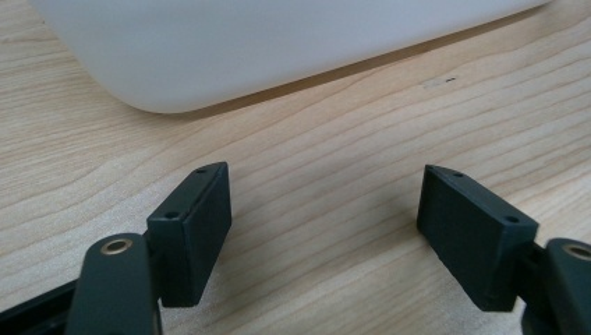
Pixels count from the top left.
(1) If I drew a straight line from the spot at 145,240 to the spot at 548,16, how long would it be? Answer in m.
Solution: The distance is about 0.221 m.
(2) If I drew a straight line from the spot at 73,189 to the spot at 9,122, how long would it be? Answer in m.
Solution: The distance is about 0.050 m.
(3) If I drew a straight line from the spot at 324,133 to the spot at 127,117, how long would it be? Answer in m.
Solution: The distance is about 0.085 m.
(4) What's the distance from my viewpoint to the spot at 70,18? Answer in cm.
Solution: It's about 8.5 cm away.
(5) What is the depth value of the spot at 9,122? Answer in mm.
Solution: Estimated at 129 mm.
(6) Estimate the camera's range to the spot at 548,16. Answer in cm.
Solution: Close to 16.4 cm.
